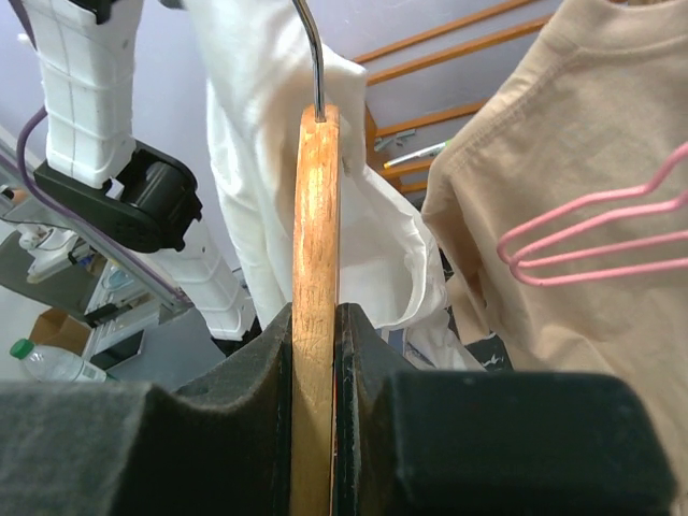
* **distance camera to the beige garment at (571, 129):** 11 inches
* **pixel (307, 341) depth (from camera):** 4 inches
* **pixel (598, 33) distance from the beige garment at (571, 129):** 2 inches
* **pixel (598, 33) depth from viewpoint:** 9 inches
